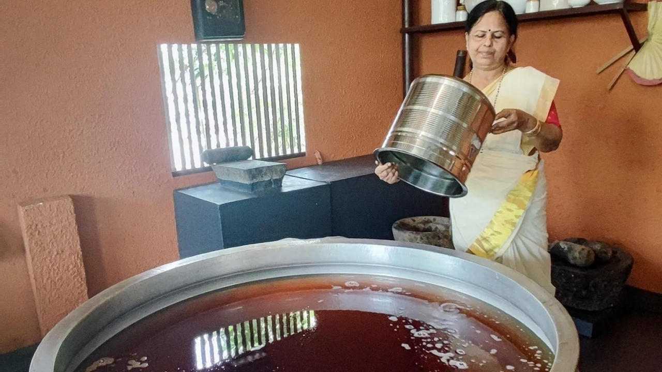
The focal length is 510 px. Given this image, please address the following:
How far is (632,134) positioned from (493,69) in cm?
127

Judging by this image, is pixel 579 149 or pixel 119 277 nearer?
pixel 119 277

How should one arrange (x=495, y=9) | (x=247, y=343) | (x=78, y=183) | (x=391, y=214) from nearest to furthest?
(x=247, y=343)
(x=495, y=9)
(x=78, y=183)
(x=391, y=214)

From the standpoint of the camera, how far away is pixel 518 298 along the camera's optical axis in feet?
3.43

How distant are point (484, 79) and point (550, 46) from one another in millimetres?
1268

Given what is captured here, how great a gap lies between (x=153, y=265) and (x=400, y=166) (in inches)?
55.8

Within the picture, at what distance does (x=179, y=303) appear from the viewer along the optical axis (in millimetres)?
1191

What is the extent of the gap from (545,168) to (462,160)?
1.90m

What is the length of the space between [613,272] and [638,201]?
0.46 meters

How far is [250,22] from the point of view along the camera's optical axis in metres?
2.55

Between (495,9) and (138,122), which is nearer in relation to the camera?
(495,9)

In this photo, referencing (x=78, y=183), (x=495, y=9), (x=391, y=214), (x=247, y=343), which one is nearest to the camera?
(x=247, y=343)

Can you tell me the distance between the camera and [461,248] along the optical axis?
178 cm

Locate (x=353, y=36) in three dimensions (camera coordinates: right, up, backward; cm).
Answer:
(13, 88, -304)

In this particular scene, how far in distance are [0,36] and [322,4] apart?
1.58 meters

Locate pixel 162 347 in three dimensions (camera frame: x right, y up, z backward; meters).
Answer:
(-0.34, -0.32, -1.03)

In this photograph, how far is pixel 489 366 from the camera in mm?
931

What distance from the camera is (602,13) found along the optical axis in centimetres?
243

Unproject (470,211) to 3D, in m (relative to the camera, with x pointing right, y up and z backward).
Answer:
(0.47, -0.08, -1.72)

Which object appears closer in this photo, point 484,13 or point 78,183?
point 484,13

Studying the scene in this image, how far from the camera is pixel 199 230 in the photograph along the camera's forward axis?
219cm

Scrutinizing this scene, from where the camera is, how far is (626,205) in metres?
2.58

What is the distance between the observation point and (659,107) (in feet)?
7.81
